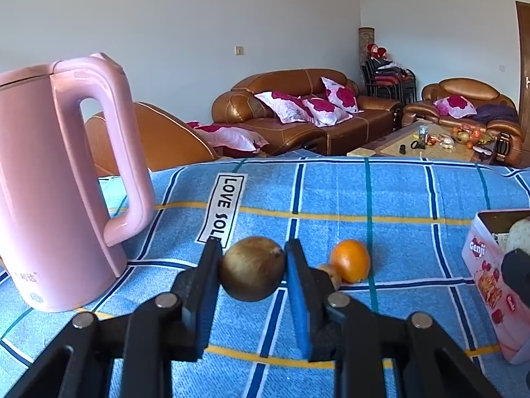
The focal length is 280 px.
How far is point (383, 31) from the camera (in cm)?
357.5
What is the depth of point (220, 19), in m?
2.309
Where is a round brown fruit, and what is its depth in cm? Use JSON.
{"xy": [254, 265], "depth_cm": 10.2}
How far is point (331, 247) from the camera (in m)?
0.259
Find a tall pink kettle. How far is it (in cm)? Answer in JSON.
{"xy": [54, 232], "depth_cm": 18.8}
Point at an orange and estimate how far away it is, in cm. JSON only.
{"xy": [350, 259], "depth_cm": 21.8}
